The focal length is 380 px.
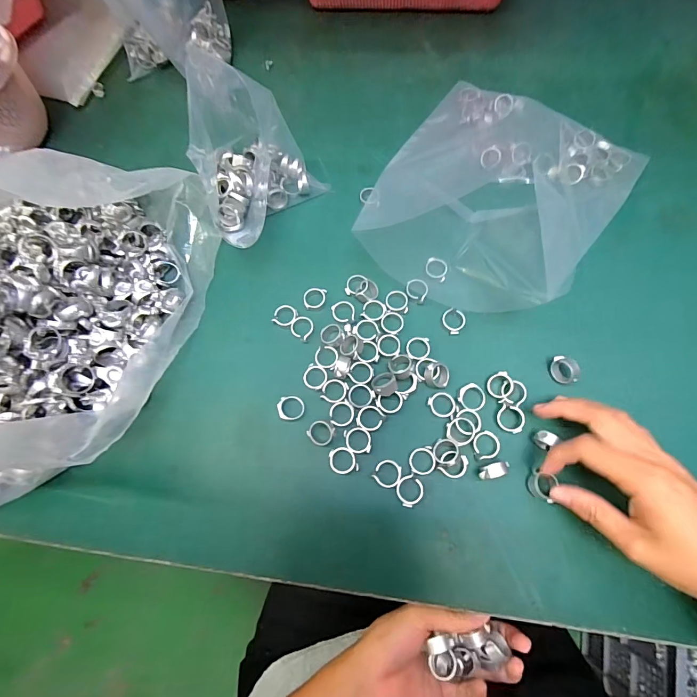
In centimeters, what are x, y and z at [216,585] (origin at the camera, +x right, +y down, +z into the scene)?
(-35.3, 63.4, 101.8)

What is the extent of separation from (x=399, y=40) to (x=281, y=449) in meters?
0.514

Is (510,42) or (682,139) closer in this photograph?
(682,139)

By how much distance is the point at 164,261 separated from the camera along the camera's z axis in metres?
0.369

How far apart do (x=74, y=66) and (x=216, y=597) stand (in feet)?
3.735

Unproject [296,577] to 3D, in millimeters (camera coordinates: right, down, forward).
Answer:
(-40, 174, 289)

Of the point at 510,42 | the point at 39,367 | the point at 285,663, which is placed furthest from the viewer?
the point at 510,42

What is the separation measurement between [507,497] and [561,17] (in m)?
0.587

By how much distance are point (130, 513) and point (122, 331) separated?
0.516ft

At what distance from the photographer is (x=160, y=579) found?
0.995 m

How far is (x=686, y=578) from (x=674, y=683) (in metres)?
0.666

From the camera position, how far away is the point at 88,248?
0.333 m

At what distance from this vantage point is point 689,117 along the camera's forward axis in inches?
16.60

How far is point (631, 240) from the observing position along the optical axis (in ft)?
1.242

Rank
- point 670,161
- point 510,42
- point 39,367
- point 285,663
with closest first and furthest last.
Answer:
point 39,367 < point 285,663 < point 670,161 < point 510,42

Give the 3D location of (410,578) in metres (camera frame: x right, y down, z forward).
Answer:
(0.046, 0.172, 0.284)

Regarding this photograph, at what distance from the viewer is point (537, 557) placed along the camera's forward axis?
284mm

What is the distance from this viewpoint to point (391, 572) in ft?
0.932

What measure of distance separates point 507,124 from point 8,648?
1.564 metres

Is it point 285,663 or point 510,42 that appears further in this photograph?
point 510,42

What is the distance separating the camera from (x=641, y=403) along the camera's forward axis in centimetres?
33.0

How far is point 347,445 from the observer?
0.312 meters

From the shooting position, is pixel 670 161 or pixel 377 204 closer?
pixel 377 204
